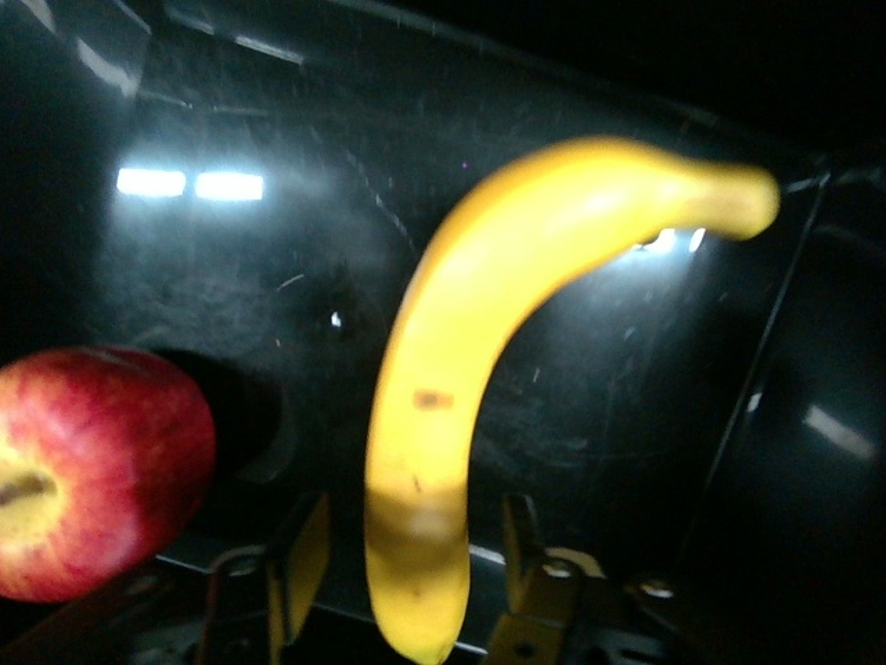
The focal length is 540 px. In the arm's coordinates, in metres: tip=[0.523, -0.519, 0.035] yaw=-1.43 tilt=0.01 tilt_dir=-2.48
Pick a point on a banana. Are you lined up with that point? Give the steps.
Banana: at (471, 373)
Spot straight below the gripper: (413, 541)
Error right in the image ~ 0.019 m
Error up in the image ~ 0.054 m
Image right, in the arm's axes = (cos(yaw), sin(yaw)) = (cos(-1.43), sin(-1.43)) = (0.140, -0.990)
Image up, in the arm's axes = (-sin(yaw), cos(yaw)) = (0.990, 0.140)
Move = error right * image right + error up * image up = 0.019 * (0.140, -0.990) + 0.054 * (0.990, 0.140) = (0.056, -0.011) m
New position = tip + move = (0.523, -0.519) + (0.056, -0.011) = (0.579, -0.530) m
Length of the move = sqrt(0.056**2 + (-0.011)**2) = 0.057 m
Lined up (within 0.02 m)? 0.057 >= 0.02, so no
